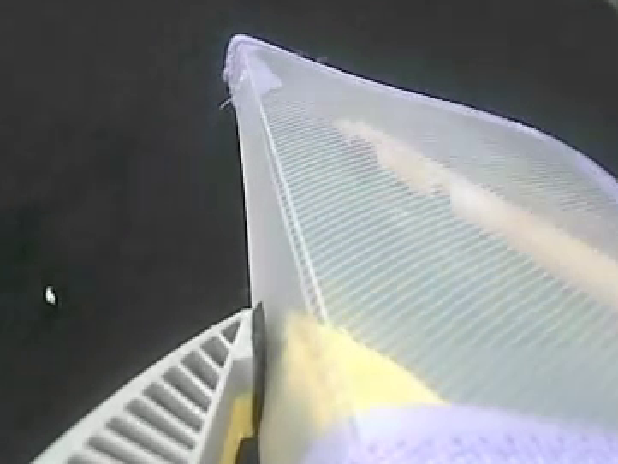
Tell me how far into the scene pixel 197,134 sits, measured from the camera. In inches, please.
11 in.

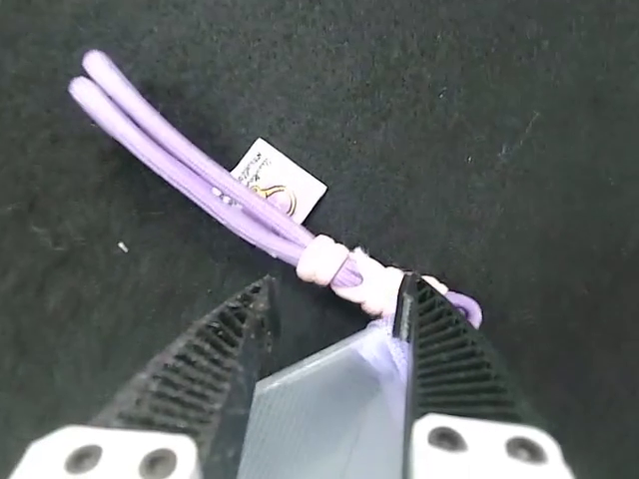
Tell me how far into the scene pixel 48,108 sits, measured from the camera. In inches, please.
6 in.

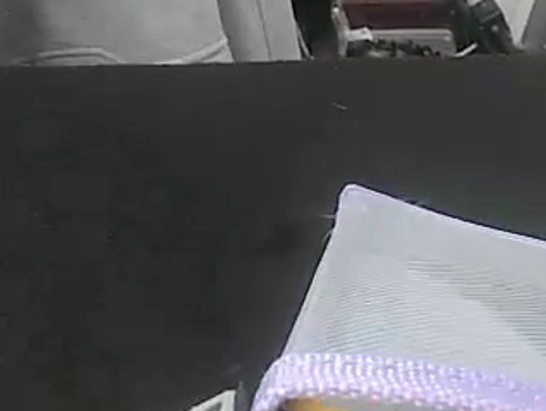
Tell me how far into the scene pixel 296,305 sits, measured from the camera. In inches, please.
11 in.

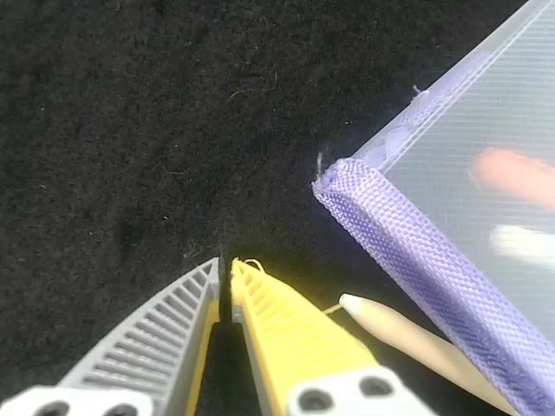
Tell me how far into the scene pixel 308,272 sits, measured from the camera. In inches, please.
5 in.

